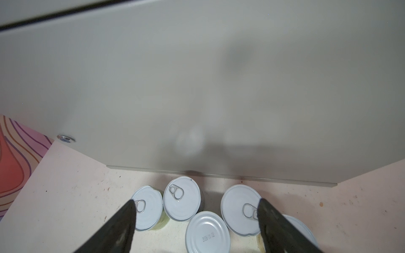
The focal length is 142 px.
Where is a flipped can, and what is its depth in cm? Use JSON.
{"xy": [207, 232], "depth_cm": 23.9}
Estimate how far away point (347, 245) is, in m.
0.240
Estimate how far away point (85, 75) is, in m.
0.121
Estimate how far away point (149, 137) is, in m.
0.208
